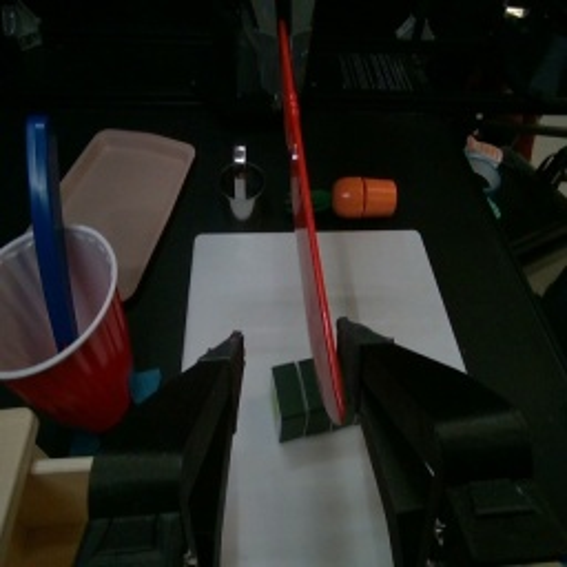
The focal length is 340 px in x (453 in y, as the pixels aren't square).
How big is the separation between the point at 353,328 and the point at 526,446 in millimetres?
65

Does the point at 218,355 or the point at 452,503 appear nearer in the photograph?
the point at 452,503

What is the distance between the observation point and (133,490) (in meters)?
0.07

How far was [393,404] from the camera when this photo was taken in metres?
0.09

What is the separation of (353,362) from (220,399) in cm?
5.0

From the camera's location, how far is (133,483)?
6.8cm

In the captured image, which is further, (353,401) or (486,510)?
(353,401)

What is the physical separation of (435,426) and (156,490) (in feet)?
0.19

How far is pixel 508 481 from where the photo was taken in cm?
7.1

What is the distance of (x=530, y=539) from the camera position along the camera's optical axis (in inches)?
2.51

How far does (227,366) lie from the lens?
11.2 cm

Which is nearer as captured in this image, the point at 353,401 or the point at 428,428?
the point at 428,428

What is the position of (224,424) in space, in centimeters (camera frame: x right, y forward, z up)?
(-2.0, 11.5, -3.5)

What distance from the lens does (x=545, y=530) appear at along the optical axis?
65mm

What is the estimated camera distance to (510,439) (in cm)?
7.2

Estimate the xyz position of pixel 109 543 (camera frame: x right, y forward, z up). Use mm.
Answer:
(-34, 66, -38)

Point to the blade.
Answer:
(306,244)

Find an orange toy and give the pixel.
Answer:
[366,196]
